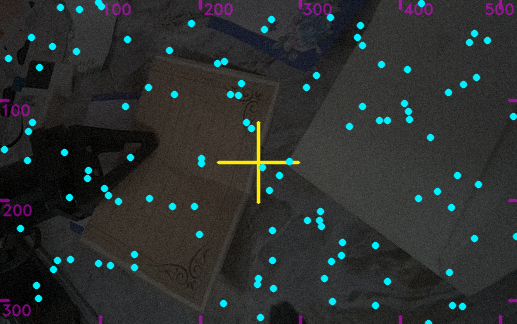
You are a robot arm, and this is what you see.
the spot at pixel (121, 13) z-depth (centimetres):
40.4
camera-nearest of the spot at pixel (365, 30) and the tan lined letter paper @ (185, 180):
spot at pixel (365, 30)
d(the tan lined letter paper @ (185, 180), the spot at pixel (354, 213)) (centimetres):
13.6
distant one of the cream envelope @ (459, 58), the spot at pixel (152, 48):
spot at pixel (152, 48)
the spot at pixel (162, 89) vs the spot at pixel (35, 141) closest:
spot at pixel (35, 141)
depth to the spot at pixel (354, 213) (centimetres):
25.6
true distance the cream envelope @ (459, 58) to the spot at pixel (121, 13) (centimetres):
35.7
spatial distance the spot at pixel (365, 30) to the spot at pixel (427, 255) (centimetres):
14.1
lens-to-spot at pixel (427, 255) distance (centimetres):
23.6
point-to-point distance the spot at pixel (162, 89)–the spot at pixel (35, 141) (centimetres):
12.6
